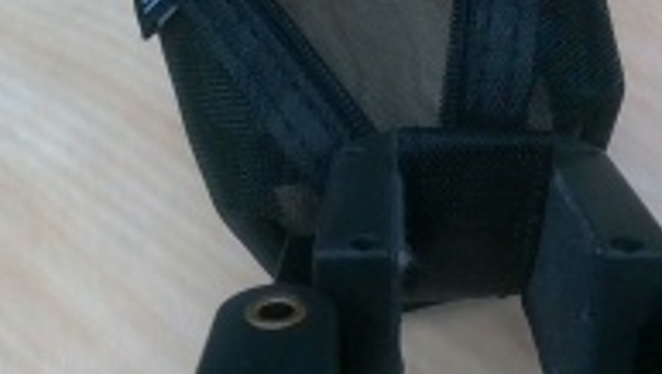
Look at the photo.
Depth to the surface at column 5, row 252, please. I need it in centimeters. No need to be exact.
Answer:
19 cm
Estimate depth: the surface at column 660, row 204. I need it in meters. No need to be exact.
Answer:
0.16 m
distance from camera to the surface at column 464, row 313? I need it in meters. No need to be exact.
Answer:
0.16 m
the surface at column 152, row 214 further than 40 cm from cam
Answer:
nope
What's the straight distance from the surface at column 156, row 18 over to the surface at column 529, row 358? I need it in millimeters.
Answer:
97 mm
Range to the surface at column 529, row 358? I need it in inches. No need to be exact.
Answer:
6 in
